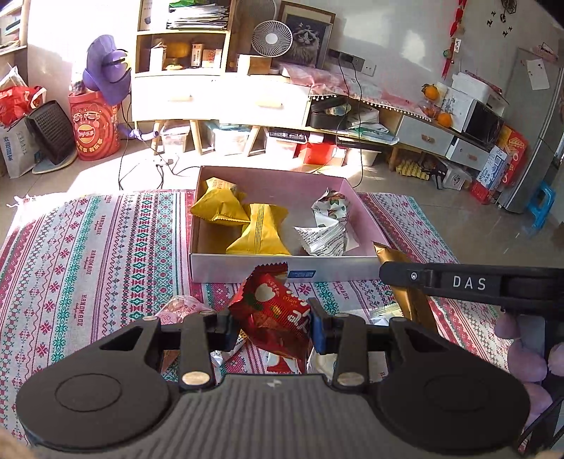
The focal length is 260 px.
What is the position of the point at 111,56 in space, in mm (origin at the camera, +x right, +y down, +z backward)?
(-678, -769, -728)

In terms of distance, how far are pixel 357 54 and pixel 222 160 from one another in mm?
945

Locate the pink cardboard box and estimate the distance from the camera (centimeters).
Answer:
(235, 268), 27.3 centimeters

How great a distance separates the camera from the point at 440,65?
45.54 inches

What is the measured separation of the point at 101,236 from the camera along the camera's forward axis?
0.30m

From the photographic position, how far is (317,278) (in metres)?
0.30

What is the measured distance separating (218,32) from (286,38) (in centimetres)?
31.5

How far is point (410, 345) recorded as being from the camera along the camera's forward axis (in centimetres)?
7.2

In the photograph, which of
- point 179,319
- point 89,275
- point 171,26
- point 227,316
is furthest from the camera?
point 171,26

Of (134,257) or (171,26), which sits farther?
(171,26)

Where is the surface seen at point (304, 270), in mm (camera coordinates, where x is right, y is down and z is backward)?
(34, 32, -290)

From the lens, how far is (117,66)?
754mm

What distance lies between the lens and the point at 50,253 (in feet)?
0.84

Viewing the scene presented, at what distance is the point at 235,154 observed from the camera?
3.946 feet

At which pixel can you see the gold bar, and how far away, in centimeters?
(411,304), 16.6 centimeters

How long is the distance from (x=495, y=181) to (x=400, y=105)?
1058mm

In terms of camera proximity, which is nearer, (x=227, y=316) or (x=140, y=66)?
(x=227, y=316)

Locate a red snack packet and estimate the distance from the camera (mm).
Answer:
(273, 313), 120 mm

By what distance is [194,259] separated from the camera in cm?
25.6

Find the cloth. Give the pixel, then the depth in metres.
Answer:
(88, 254), 0.273 metres

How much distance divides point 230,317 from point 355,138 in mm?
1308
